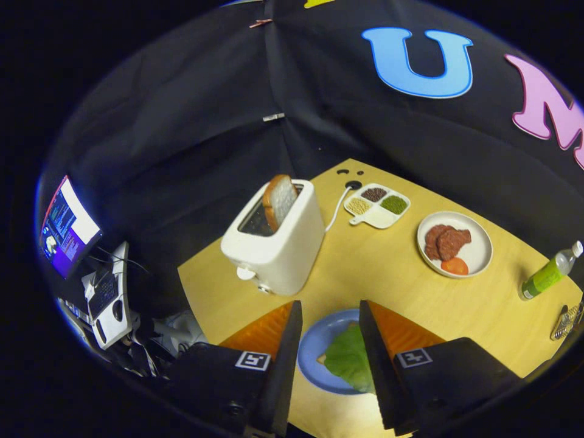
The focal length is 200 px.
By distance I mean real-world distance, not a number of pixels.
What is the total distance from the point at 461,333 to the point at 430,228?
11.96 inches

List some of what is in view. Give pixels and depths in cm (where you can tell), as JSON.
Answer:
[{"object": "white plate", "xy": [480, 252], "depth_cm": 30.4}, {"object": "green leaf", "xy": [348, 359], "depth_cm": 23.8}, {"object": "green bottle", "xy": [549, 271]}, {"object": "white toaster", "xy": [278, 239], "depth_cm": 31.7}, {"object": "blue plate", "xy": [312, 350], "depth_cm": 28.0}]

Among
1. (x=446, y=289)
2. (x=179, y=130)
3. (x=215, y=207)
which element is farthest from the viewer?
(x=215, y=207)

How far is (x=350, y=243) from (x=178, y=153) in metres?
0.828

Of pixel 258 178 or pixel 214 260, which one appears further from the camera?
pixel 258 178

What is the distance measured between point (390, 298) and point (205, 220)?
92.2 centimetres

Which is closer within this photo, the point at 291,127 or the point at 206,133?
the point at 206,133

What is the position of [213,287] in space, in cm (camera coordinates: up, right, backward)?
(-19.9, -21.6, -47.1)

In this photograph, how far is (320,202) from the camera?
0.612m

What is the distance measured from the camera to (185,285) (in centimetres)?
50.1

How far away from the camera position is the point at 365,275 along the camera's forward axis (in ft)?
1.267

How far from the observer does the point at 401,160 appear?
59.7 centimetres

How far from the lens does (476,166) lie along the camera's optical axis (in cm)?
35.3

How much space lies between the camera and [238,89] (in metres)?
0.721

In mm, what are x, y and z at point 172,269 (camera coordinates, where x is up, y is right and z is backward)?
(-311, -709, -972)

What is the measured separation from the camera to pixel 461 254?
0.329 metres

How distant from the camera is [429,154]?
48.0 cm

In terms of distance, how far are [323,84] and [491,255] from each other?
870mm
